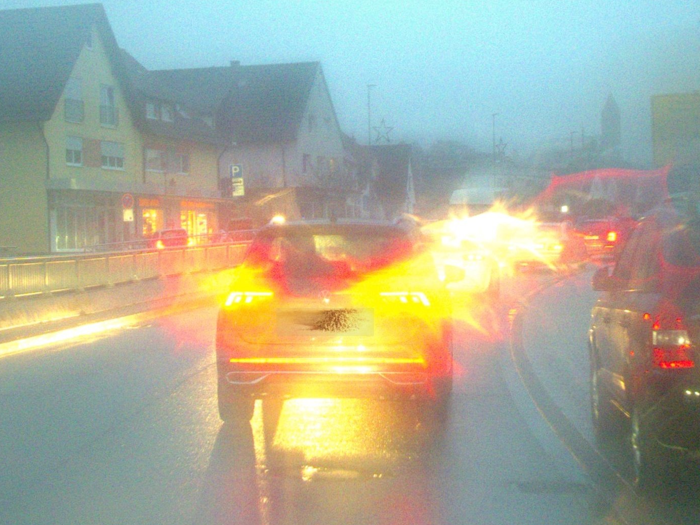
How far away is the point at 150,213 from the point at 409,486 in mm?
61591

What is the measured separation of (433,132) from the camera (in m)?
12.8

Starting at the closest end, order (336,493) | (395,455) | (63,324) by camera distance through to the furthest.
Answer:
(336,493) < (395,455) < (63,324)

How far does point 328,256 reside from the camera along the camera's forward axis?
41.6 ft

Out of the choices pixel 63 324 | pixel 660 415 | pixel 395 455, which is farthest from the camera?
pixel 63 324

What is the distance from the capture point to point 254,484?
10870 mm

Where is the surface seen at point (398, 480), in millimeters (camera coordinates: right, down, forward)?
(302, 1351, 10837)

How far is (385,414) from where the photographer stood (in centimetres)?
1258

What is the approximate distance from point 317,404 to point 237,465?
2.98 ft

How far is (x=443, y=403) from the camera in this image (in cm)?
1268

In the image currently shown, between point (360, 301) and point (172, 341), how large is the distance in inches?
55.0

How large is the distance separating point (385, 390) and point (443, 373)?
447 millimetres

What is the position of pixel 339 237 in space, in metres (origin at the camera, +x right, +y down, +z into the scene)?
(-0.08, -0.19, 12.96)

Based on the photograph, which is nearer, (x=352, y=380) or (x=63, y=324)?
(x=352, y=380)

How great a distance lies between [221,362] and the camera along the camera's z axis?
41.7 ft

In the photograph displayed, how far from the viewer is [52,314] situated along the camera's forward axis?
2683 centimetres

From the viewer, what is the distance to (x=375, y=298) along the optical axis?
498 inches

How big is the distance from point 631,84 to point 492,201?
29.5 metres

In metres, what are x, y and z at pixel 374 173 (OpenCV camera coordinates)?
(0.18, -0.64, 12.62)

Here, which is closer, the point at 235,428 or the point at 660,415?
the point at 660,415

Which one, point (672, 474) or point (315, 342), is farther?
point (315, 342)

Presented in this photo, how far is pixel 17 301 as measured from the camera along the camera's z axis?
1014 inches

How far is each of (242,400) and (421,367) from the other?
1333 mm
